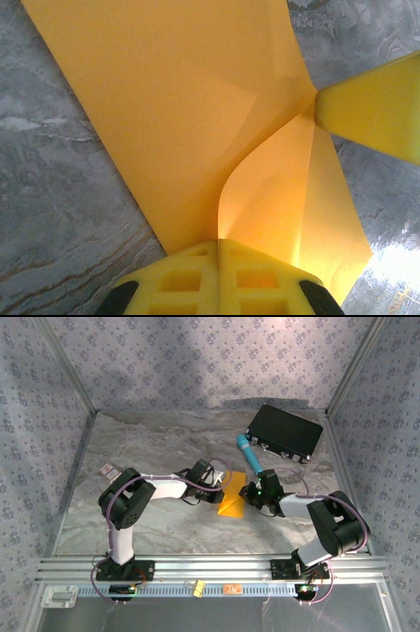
which direction should the robot hand go, and how much, to face the sheet at column 191, row 106 straight on

left: 0.9 centimetres, up: 4.9 centimetres

